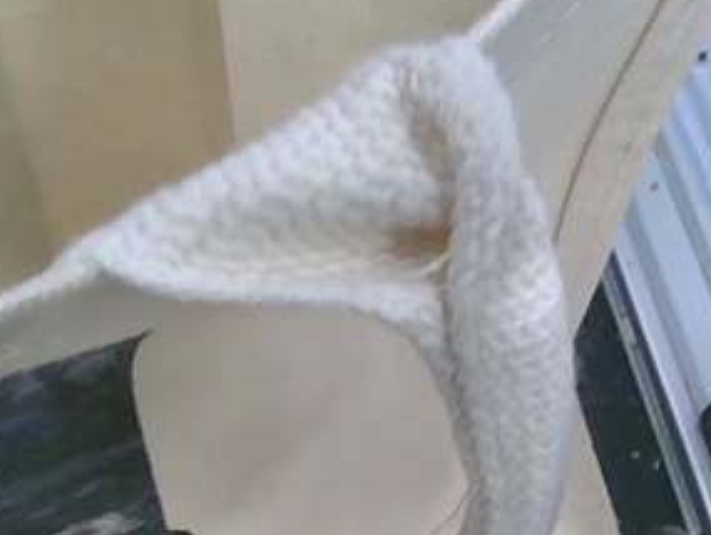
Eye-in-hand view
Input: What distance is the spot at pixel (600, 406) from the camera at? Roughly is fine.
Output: 41 cm
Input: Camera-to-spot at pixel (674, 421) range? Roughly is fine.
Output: 40 cm
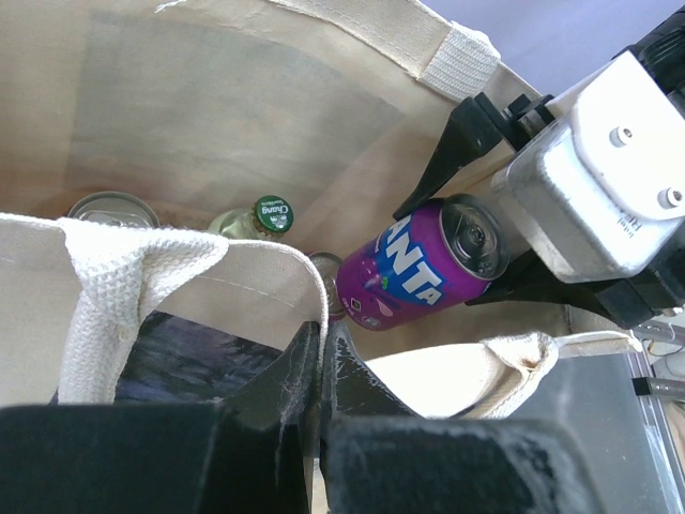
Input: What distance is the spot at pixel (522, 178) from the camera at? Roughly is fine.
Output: 11 cm
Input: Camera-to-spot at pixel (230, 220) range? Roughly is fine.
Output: 30 cm
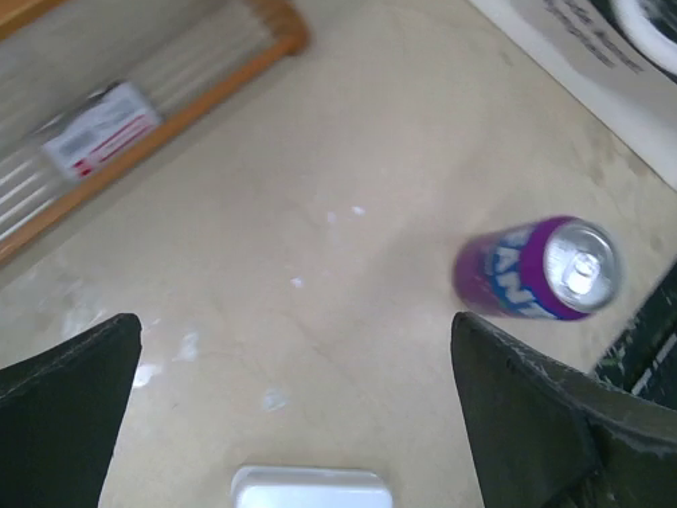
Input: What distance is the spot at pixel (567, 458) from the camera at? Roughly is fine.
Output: 8 cm
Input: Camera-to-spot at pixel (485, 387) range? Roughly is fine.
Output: 12 cm
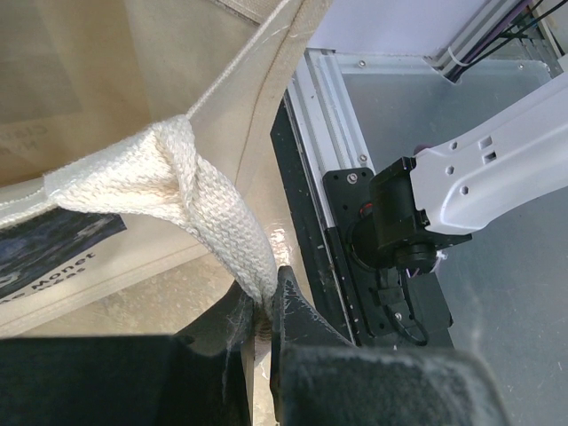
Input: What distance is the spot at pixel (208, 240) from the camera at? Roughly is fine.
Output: 9 cm
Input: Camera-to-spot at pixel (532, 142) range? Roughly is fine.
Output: 19 cm
